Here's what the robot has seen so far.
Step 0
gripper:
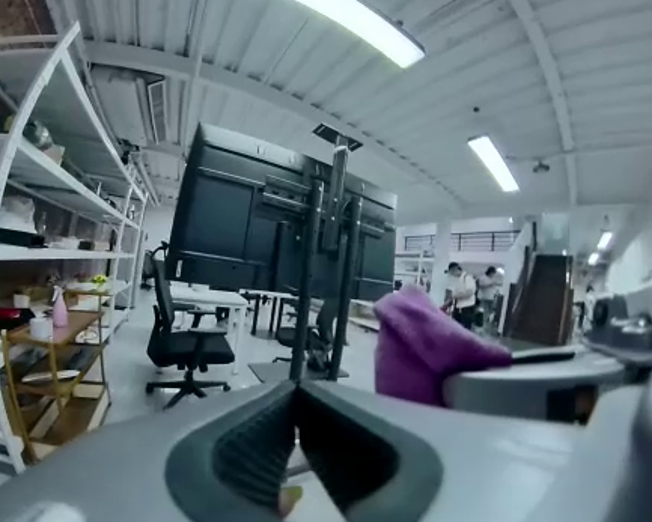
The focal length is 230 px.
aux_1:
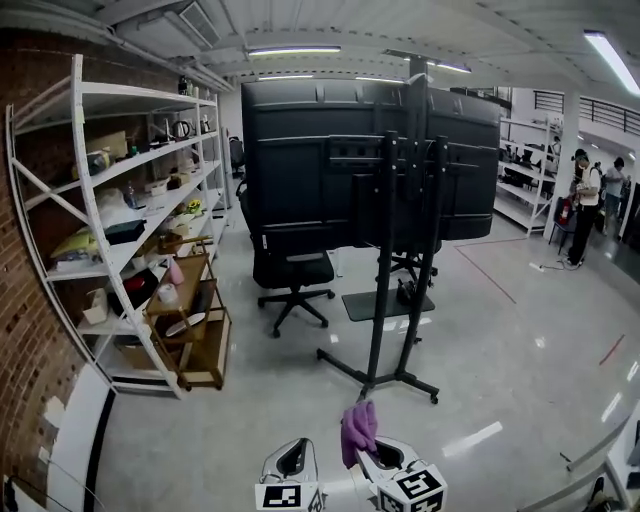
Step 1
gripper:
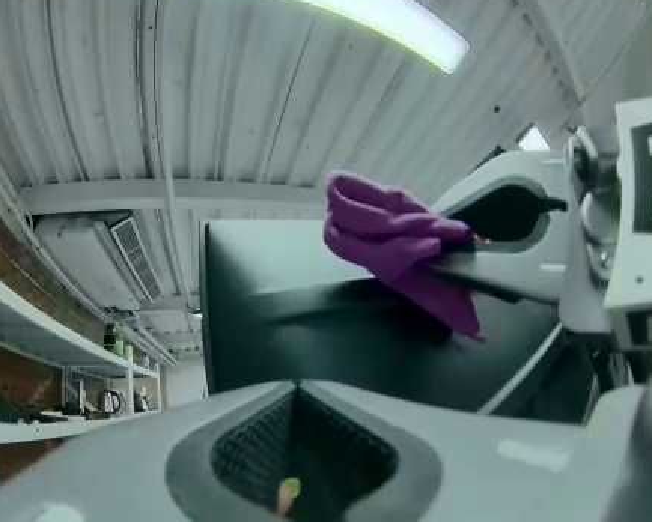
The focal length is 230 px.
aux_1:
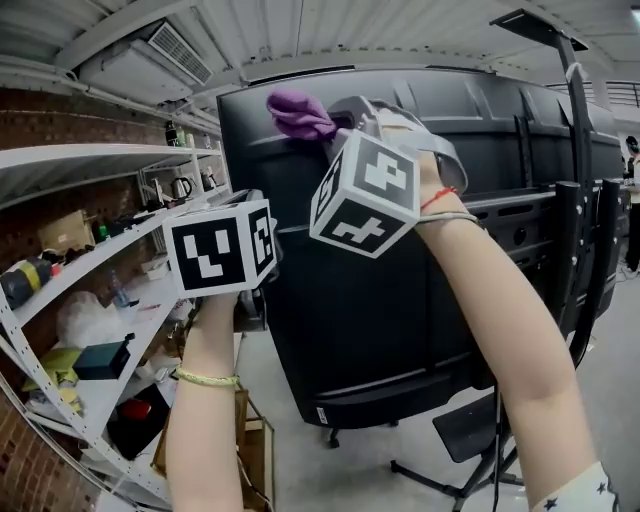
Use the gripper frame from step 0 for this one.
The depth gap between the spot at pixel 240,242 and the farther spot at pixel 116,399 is 17 cm.
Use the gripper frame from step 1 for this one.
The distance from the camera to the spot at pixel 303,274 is 18 cm.
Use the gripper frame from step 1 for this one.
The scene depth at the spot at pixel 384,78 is 116 cm.
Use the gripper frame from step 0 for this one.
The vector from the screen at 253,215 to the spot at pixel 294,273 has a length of 30 cm.
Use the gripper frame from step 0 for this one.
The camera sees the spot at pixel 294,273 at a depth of 95 cm.
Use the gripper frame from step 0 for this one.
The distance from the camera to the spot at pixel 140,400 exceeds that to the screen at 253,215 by 23 cm.
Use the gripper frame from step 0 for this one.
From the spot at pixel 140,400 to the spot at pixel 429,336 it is 193 cm.
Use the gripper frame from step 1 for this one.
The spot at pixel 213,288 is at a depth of 16 cm.
